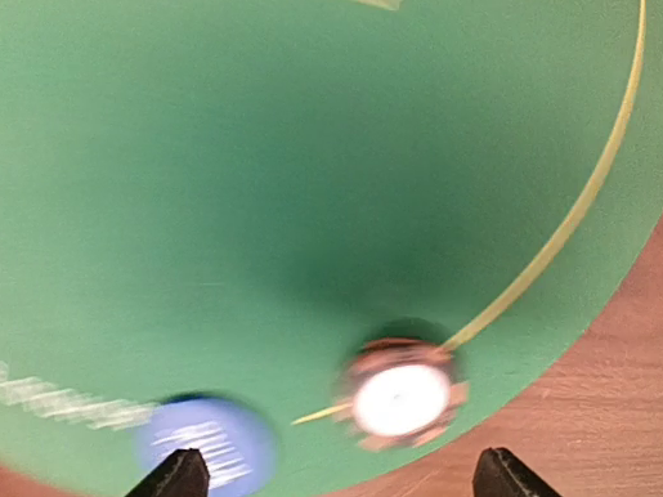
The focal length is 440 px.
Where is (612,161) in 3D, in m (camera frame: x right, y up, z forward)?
(0.101, 0.031, 0.133)

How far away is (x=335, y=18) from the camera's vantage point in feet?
0.399

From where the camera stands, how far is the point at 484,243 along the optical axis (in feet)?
0.451

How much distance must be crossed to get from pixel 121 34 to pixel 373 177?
0.095 m

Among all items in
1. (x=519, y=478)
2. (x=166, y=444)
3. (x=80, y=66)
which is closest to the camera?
(x=519, y=478)

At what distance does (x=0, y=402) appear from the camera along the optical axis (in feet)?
0.470

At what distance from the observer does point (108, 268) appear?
134 millimetres

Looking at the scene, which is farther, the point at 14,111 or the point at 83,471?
the point at 83,471

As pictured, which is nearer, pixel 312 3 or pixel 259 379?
pixel 312 3

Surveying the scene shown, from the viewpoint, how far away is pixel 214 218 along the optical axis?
0.435 ft

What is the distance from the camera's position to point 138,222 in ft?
0.432

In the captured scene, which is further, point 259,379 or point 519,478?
point 259,379

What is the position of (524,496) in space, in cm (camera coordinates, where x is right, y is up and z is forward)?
(3.7, -4.8, 7.0)

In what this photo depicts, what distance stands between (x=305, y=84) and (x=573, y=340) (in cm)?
13.2

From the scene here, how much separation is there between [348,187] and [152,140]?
0.208 feet

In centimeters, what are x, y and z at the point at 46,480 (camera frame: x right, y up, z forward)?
(-13.1, -10.7, 15.2)

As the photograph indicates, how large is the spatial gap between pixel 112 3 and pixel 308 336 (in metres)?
0.130

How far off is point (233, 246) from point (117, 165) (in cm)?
4.7

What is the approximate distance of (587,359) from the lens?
150 mm

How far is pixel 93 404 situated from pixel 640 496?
0.894 feet

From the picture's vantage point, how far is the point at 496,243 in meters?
0.138

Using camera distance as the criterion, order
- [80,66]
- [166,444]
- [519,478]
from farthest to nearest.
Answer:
[166,444] > [80,66] > [519,478]

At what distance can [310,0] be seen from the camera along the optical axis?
4.72 inches
